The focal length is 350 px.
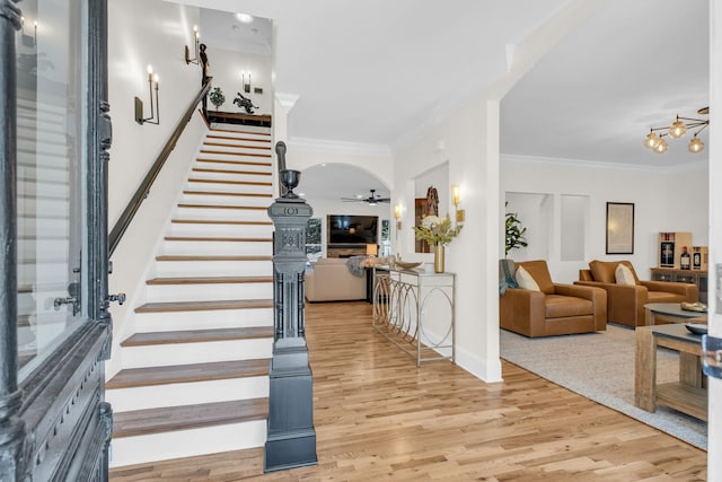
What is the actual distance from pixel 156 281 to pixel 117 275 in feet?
1.73

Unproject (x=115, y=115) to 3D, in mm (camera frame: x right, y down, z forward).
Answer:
(-1609, -821, 2295)

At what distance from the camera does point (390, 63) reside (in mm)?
2881

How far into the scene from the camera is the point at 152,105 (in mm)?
3025

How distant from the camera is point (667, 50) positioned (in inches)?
104

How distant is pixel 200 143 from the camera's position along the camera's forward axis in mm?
5129

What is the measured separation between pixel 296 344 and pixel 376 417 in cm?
93

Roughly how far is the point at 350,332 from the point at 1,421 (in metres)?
4.50

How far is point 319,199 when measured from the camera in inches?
467

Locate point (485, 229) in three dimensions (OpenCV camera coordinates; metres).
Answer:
(1.12, -0.10, 3.14)

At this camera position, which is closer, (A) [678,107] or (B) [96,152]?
(B) [96,152]

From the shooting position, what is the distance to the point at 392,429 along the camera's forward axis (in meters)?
2.29

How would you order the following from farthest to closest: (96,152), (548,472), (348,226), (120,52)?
(348,226), (120,52), (548,472), (96,152)

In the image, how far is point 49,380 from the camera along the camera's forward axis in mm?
540

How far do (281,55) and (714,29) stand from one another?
261 cm

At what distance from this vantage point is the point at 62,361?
0.62 meters

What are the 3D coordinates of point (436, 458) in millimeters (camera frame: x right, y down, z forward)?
(426, 1237, 1988)

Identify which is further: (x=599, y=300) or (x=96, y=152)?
(x=599, y=300)

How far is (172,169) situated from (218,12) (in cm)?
451

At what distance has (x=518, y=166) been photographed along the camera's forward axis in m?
5.86

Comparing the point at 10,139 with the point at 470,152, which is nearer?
the point at 10,139

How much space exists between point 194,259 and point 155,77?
158 centimetres

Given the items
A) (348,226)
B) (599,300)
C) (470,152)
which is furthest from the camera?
(348,226)
